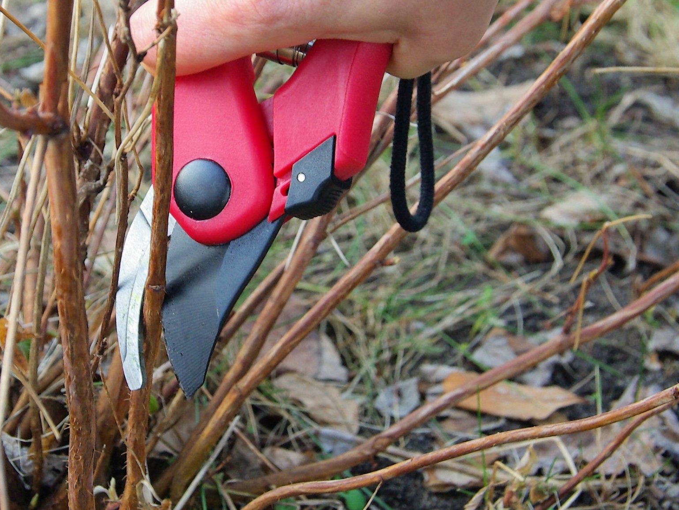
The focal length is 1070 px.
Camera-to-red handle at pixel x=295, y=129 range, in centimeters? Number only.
32

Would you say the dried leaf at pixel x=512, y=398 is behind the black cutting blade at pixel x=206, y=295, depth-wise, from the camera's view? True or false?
True

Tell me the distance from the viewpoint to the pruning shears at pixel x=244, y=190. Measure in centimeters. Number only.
32

